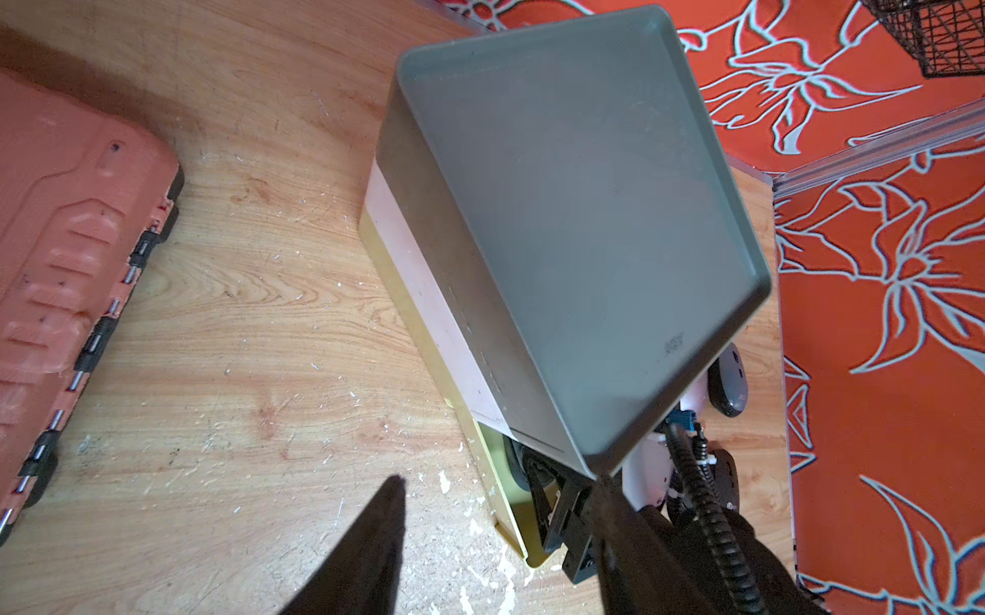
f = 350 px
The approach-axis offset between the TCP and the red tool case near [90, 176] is 0.157 metres.
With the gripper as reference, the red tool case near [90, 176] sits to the left.
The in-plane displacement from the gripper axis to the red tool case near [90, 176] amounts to 0.250 metres left and 0.055 metres up.
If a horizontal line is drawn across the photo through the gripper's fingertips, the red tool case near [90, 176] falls above it.
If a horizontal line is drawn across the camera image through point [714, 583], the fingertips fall above it.
